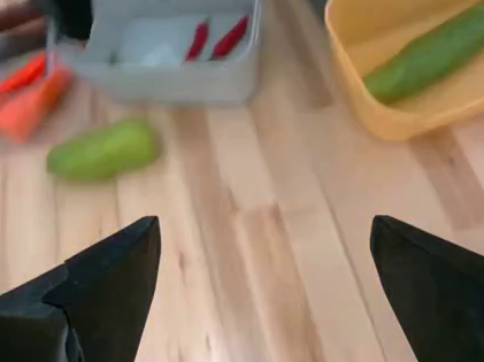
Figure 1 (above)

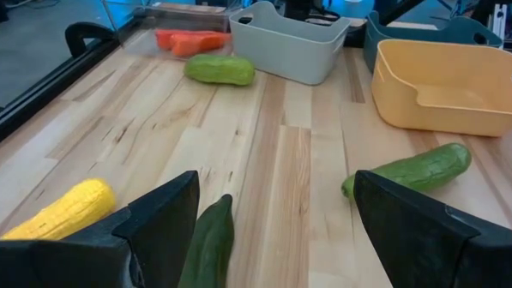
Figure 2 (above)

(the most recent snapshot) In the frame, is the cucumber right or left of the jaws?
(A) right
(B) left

(A) right

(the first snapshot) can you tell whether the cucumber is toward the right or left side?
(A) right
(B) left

(A) right

